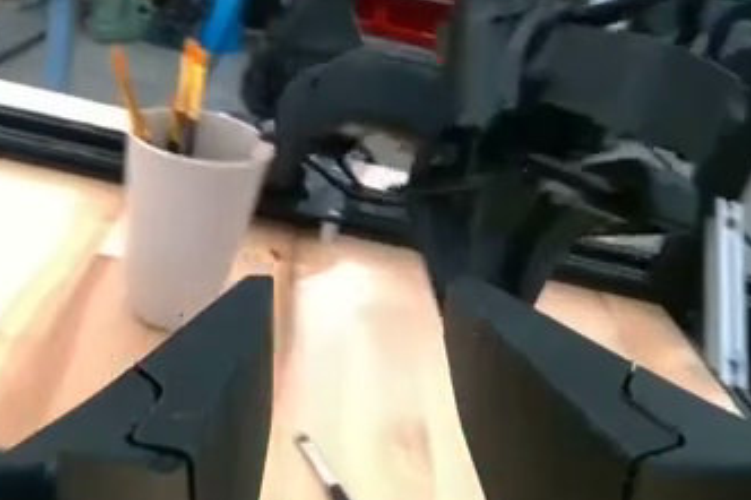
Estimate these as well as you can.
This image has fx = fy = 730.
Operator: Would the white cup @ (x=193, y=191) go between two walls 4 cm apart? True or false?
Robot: false
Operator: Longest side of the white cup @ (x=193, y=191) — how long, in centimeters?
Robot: 13.5 cm
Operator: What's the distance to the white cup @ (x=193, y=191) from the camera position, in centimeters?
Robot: 40.6 cm
